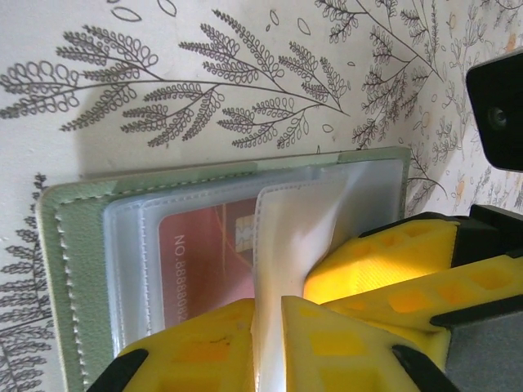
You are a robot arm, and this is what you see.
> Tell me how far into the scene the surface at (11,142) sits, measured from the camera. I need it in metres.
0.062 m
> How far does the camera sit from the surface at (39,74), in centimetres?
6.3 cm
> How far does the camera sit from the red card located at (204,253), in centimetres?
9.5 cm
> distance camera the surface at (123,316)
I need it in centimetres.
8.4 cm
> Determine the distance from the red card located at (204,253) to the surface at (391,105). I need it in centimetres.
11.4 cm
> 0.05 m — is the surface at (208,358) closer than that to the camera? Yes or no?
No
